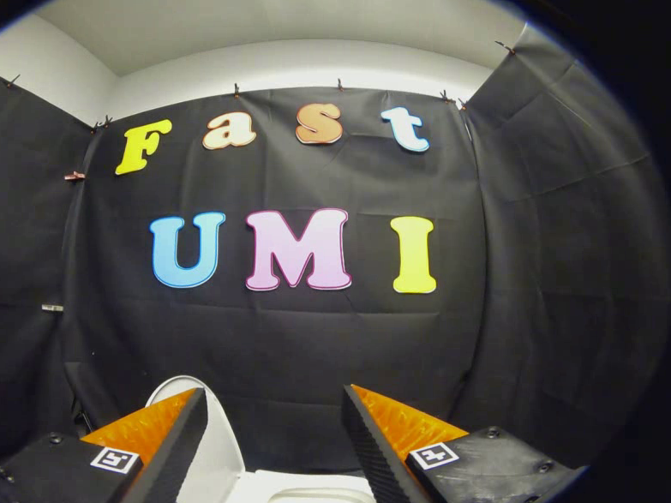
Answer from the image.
**Question:** At what distance from the camera does the point at (350, 117) appear (m)?
**Answer:** 1.192

**Question:** Looking at this photo, what's the depth of the point at (230, 149) (m)?
**Answer:** 1.105

**Question:** What's the z-distance of the point at (286, 267) from the camera (m)?
**Answer:** 0.921

**Question:** Determine the distance from the point at (350, 117) to the point at (286, 267). Use m.
**Answer:** 0.870

**Question:** How far is the point at (170, 314) from where the picture was taken (m)?
**Answer:** 0.867

